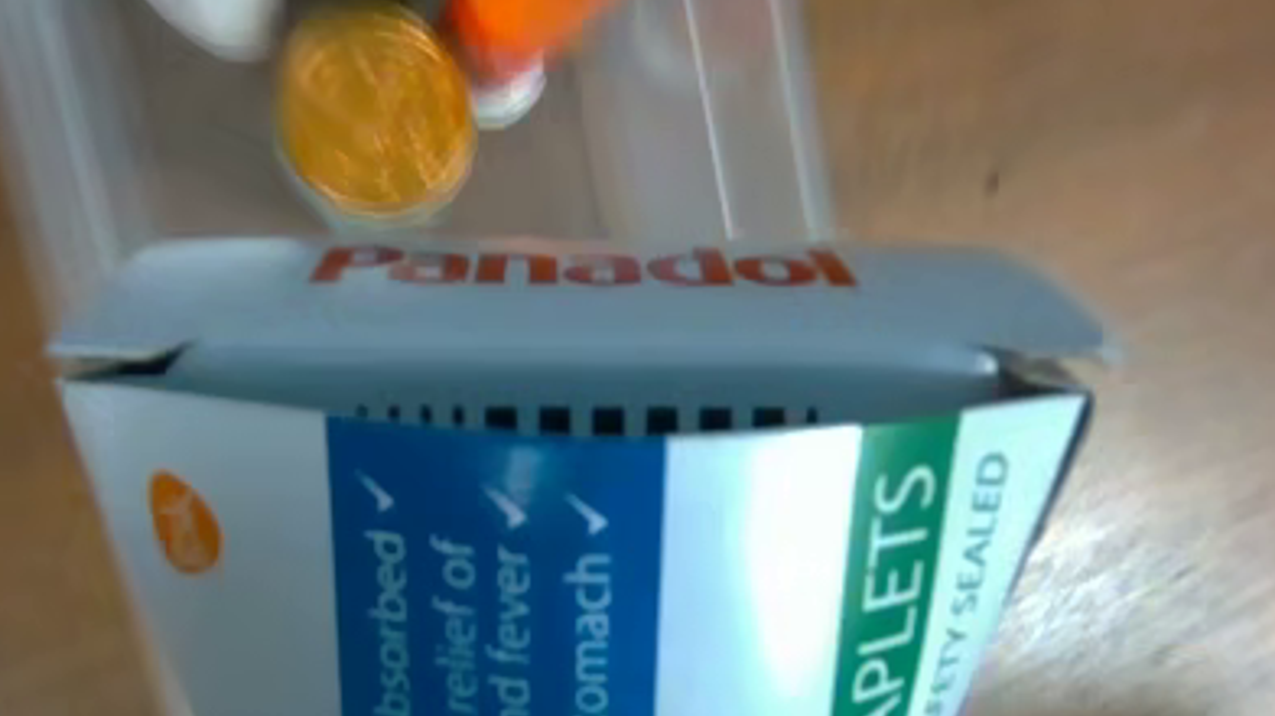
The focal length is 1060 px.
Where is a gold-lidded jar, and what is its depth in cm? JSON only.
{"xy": [375, 109], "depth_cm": 22.1}
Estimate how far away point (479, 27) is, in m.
0.212
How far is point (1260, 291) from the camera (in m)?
0.346
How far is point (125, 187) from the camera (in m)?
0.261
